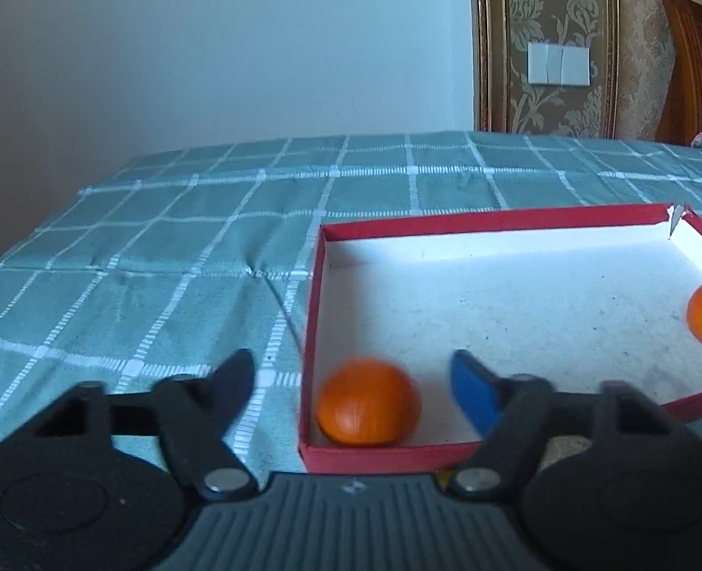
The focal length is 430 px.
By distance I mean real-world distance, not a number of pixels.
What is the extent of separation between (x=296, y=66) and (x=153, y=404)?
807mm

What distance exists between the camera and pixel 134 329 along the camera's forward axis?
0.906 ft

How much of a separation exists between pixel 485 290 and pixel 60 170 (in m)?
0.921

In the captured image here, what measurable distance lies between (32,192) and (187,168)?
0.538 m

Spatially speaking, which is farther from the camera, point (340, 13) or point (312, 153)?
point (340, 13)

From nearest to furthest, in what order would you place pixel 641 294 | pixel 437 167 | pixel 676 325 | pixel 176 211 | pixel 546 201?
pixel 676 325, pixel 641 294, pixel 546 201, pixel 176 211, pixel 437 167

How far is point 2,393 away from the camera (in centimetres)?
21.7

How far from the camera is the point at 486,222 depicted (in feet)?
1.018

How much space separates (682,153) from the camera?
53.8 centimetres

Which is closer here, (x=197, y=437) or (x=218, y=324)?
(x=197, y=437)

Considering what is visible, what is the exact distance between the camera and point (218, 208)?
44.2cm

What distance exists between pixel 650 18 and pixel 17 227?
5.672ft

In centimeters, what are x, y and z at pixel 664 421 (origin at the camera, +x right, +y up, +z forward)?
(6.6, -3.0, 6.9)

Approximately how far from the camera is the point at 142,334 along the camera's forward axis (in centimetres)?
27.1

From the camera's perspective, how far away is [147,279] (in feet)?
1.078

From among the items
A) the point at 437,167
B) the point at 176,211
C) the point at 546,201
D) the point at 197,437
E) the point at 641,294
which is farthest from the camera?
the point at 437,167

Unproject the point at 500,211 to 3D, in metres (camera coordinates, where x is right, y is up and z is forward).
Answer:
(0.114, 0.055, 0.308)

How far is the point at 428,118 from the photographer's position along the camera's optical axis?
2.728 feet

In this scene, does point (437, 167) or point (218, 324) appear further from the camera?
point (437, 167)

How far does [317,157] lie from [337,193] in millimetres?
138

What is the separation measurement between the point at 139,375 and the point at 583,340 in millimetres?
273

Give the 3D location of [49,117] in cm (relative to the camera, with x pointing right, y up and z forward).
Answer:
(-65.3, 34.7, 70.3)

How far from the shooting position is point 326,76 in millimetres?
770
